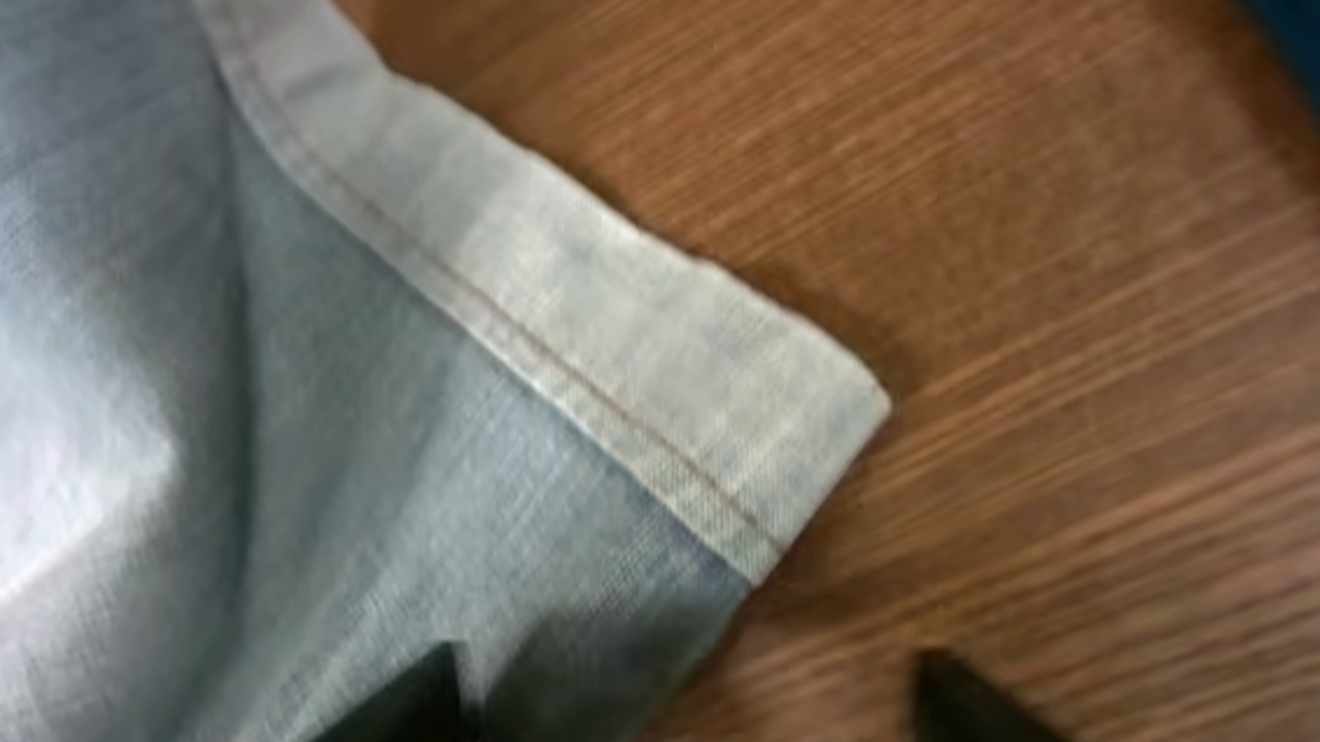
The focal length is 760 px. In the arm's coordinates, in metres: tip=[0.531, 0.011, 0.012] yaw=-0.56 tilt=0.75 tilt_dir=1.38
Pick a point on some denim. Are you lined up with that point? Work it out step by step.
Denim: pixel (390, 418)
Spot straight below the gripper: (748, 669)
Offset right in the picture ≈ -0.065 m
Offset up in the picture ≈ 0.041 m
Picture right, in the arm's axes = (cos(yaw), sin(yaw)) = (cos(-0.56), sin(-0.56)) = (0.847, -0.531)
Picture up, in the arm's axes = (-sin(yaw), cos(yaw)) = (0.531, 0.847)
Move = offset right · picture right + offset up · picture up = -0.065 · (0.847, -0.531) + 0.041 · (0.531, 0.847) = (-0.033, 0.069) m
Target = tip + move = (0.531, 0.011) + (-0.033, 0.069) = (0.498, 0.080) m
Length of the move = √((-0.033)² + 0.069²) = 0.076 m
Lined up (within 0.02 m)? 0.076 ≥ 0.02, so no
